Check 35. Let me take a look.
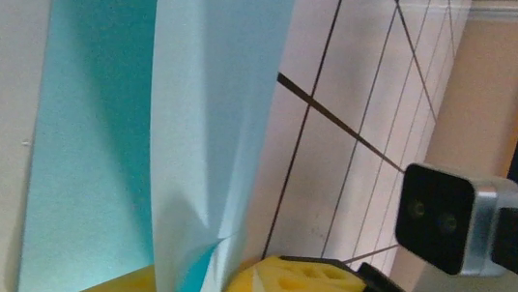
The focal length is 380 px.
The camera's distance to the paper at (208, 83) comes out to 0.12 meters.
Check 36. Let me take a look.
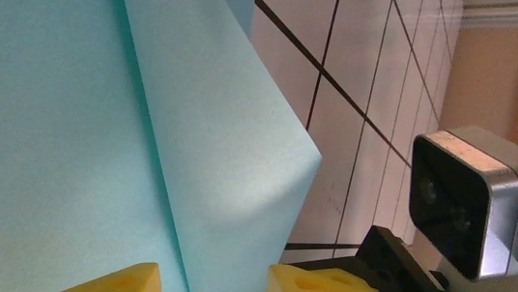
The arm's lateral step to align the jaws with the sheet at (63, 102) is 0.04 meters left.
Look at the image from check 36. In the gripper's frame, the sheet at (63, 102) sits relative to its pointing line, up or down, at 0.04 meters up.
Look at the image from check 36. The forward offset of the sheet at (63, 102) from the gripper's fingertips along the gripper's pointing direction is 0.02 meters.
